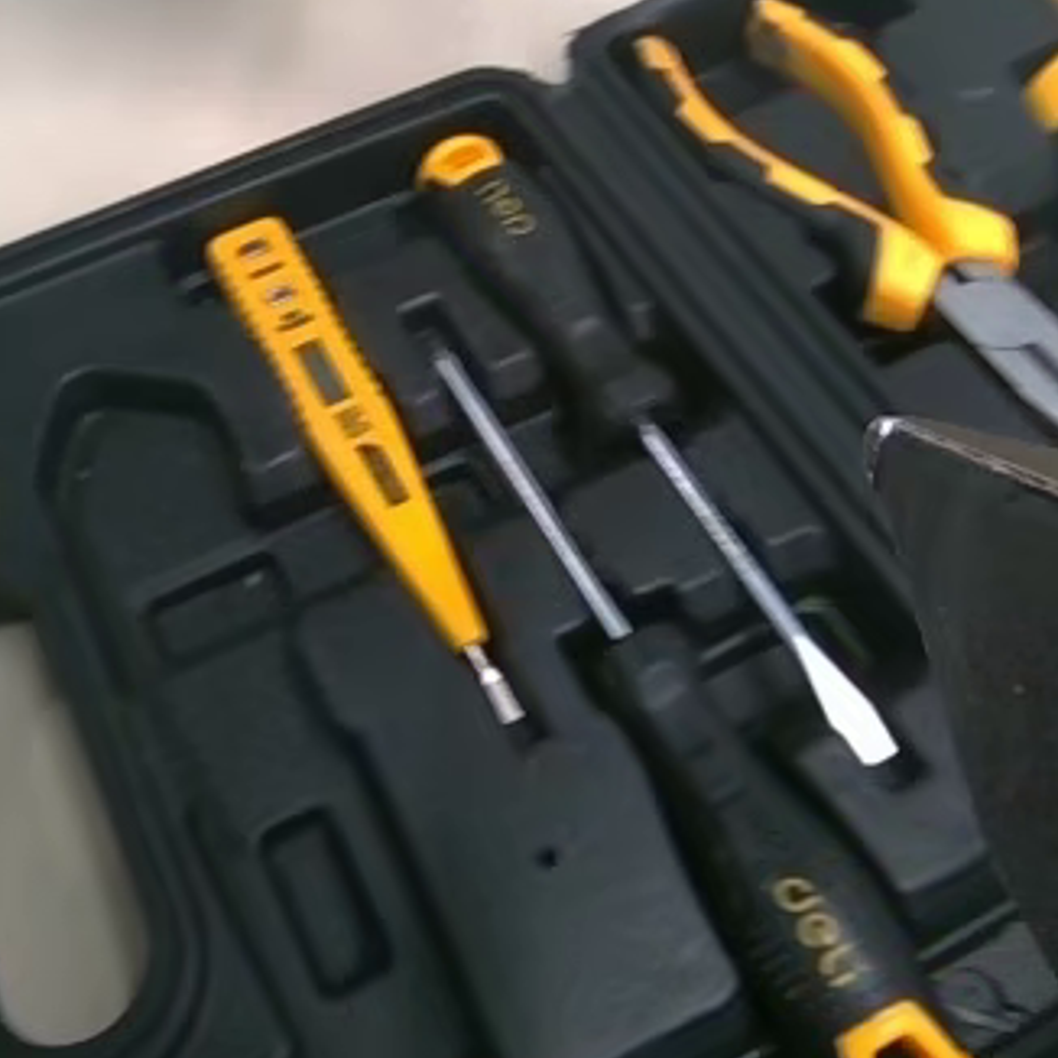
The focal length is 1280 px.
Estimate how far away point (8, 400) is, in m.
0.270
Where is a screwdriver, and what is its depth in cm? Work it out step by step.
Pixel: (498, 215)
Edges: (444, 140), (879, 762)
Size in pixels = √((879 − 444)² + (762 − 140)²) = 759 px
True size ≈ 15.8 cm
Depth = focal length × true size ÷ size in pixels = 1280 × 15.8 ÷ 759 = 26.6 cm
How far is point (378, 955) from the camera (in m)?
0.213
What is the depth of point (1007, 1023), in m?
0.198
